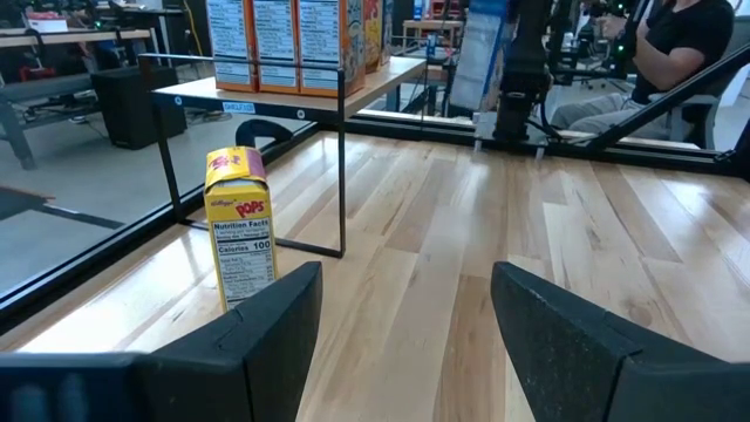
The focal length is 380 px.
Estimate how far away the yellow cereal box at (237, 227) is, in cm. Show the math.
Physical size ≈ 3.9 cm
Opposite edges: (210, 232), (272, 221)
Size in pixels = √((272 − 210)² + (232 − 221)²) = 63 px
Depth = focal length × physical size / size in pixels = 380 × 3.9 / 63 = 23.5 cm
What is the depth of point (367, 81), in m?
0.44
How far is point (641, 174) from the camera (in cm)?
61.1
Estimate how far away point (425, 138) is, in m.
0.74
